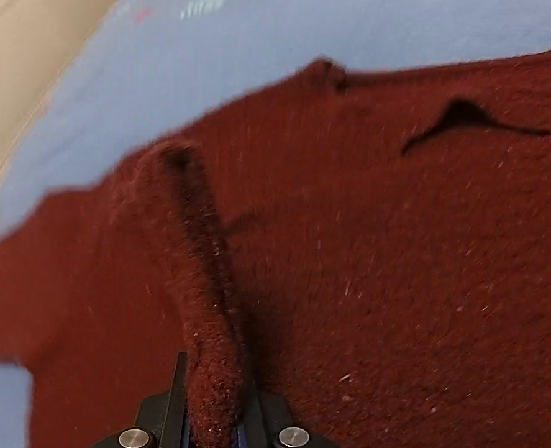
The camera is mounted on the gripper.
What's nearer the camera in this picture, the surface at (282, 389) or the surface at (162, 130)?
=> That would be the surface at (282, 389).
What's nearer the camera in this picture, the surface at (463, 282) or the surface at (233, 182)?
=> That would be the surface at (463, 282).
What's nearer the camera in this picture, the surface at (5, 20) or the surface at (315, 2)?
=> That would be the surface at (315, 2).
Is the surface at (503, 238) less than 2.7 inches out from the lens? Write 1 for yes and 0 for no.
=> 0
